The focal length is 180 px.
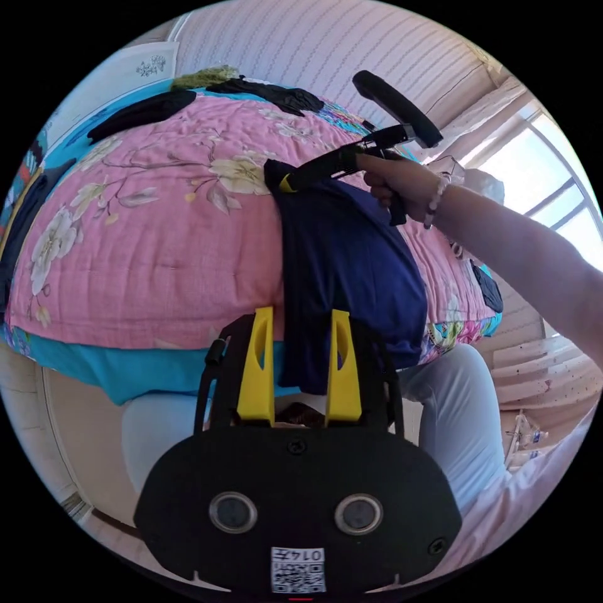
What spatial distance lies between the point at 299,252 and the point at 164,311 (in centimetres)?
15.2

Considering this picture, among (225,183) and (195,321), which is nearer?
(195,321)

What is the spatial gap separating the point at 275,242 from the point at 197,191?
129 mm

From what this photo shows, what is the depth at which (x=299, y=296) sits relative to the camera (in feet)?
0.57

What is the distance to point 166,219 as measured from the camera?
0.15 m

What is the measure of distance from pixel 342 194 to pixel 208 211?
0.19m

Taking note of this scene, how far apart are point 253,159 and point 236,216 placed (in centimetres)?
14.0

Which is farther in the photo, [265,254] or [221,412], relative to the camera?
[265,254]

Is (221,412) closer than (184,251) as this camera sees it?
Yes

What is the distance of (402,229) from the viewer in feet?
1.13

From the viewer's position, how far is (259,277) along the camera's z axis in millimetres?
177

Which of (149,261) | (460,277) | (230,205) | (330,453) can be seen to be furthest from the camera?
(460,277)

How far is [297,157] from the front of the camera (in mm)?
285

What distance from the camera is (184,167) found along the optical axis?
16.9 cm

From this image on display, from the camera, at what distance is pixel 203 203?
17.2cm

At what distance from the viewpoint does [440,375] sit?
1.182ft

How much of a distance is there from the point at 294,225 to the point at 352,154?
0.371ft

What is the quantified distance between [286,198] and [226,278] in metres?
0.14

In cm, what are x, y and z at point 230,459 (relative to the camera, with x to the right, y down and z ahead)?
(-2.3, 4.7, 4.0)

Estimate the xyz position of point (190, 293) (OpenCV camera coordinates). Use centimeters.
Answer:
(-11.2, -1.3, 15.1)

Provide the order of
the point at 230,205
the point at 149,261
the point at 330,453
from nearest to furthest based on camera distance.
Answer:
the point at 330,453, the point at 149,261, the point at 230,205

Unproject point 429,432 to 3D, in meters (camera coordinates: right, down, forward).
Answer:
(0.273, 0.273, 0.269)

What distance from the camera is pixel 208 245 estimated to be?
165 millimetres
